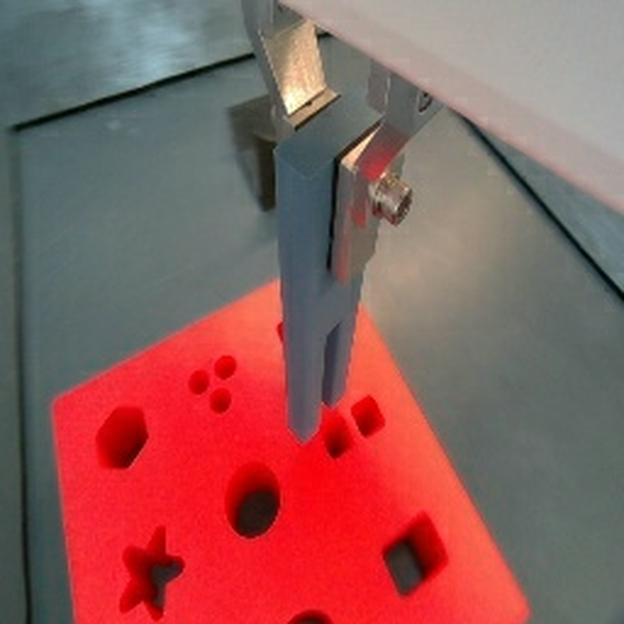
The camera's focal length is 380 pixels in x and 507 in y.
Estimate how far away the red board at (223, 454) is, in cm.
25.2
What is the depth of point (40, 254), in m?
0.39
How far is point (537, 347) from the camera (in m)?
0.35
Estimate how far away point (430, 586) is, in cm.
21.8
